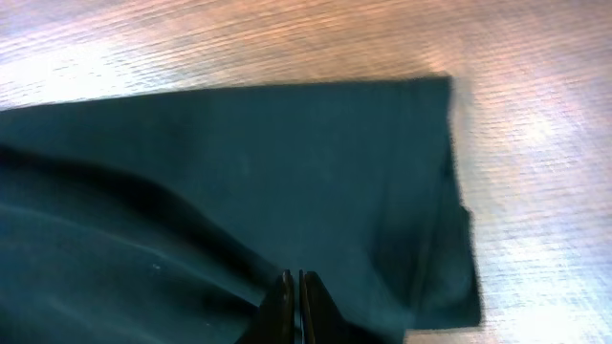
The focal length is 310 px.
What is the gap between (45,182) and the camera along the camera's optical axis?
166 mm

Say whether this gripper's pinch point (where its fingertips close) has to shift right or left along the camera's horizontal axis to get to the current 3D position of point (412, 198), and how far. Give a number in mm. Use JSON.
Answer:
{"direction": "right", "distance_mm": 50}

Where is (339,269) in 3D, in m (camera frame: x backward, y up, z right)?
(-0.152, -0.049, 0.018)

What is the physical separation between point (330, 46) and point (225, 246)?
0.357 feet

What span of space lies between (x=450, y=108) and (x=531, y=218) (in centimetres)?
6.2

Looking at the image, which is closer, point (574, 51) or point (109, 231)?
point (574, 51)

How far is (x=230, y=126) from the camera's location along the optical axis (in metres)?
0.148

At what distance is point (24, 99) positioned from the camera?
15.9 cm

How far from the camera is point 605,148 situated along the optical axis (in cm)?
12.9

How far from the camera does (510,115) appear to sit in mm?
132

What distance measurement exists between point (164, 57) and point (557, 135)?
0.585 feet

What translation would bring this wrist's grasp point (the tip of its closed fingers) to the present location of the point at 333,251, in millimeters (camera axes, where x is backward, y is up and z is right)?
(-56, -4, 15)

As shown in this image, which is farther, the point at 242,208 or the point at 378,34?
the point at 242,208

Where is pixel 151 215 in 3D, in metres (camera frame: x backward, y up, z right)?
(-0.161, -0.023, -0.079)

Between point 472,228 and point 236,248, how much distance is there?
114 millimetres

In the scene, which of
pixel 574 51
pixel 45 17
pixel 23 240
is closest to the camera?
pixel 574 51

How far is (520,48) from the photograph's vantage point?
12.7cm

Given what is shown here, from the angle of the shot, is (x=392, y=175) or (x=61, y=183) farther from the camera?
(x=61, y=183)

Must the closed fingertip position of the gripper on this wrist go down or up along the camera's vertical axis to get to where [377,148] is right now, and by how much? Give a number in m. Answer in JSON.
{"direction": "up", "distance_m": 0.045}

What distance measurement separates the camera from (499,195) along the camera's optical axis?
0.138m

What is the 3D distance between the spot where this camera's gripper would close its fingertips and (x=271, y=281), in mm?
69

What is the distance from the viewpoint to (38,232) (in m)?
0.171

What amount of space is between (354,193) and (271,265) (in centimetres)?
5.6

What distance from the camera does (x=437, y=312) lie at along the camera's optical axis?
0.491 feet

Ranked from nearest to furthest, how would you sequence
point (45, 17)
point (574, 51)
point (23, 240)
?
point (574, 51)
point (45, 17)
point (23, 240)

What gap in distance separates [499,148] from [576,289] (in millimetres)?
75

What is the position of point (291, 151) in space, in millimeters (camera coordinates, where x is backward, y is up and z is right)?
(-146, 9, -6)
